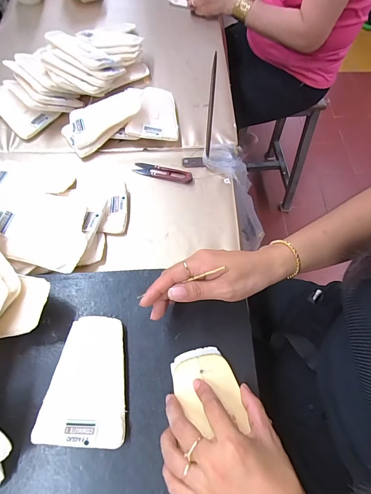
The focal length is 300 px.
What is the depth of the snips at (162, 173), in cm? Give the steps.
Edges: (133, 169), (192, 180)
Actual size ≈ 10.1 cm
Size in the image = sqrt((192 - 133)^2 + (180 - 169)^2) = 60 px
Depth = focal length * actual size / size in the image = 300 * 10.1 / 60 = 50.5 cm
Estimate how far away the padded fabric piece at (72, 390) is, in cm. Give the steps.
Edges: (81, 317), (81, 448)
Actual size ≈ 14.4 cm
Size in the image = 448 - 317 = 131 px
Depth = focal length * actual size / size in the image = 300 * 14.4 / 131 = 33.0 cm
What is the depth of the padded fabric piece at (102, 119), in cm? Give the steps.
Edges: (69, 145), (139, 89)
Actual size ≈ 15.9 cm
Size in the image = sqrt((139 - 69)^2 + (145 - 89)^2) = 90 px
Depth = focal length * actual size / size in the image = 300 * 15.9 / 90 = 53.0 cm
